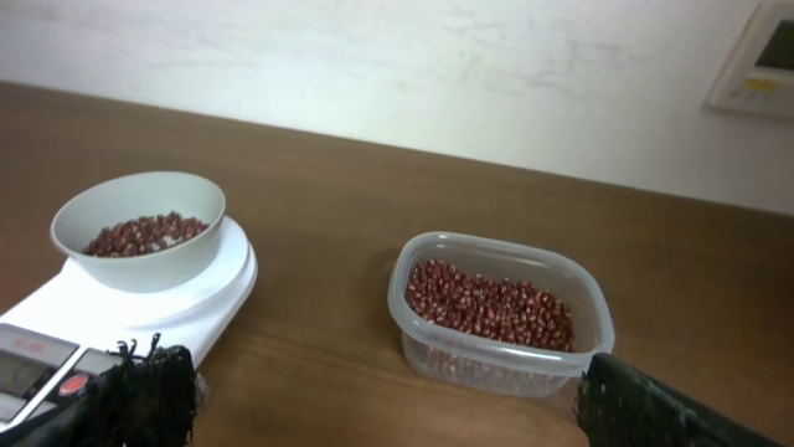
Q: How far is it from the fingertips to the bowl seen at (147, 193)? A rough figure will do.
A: 35 cm.
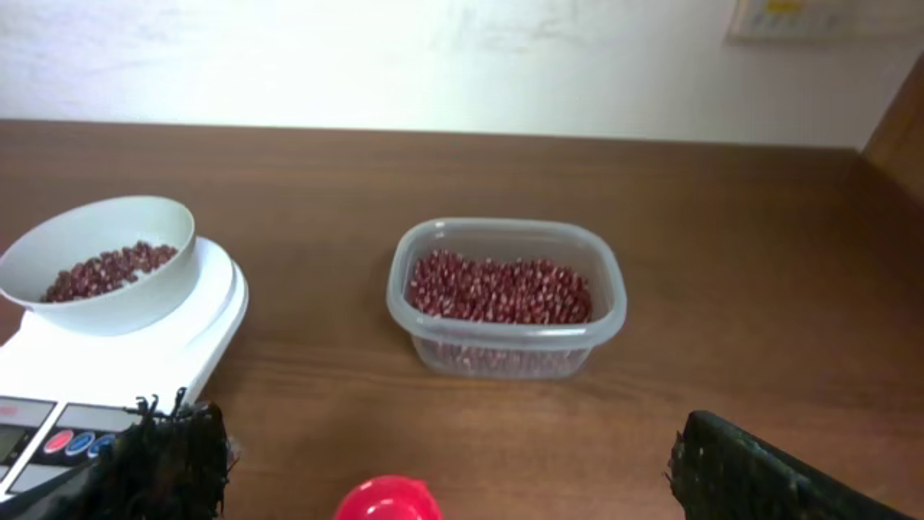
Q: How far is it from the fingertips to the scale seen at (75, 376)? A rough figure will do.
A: 34 cm.
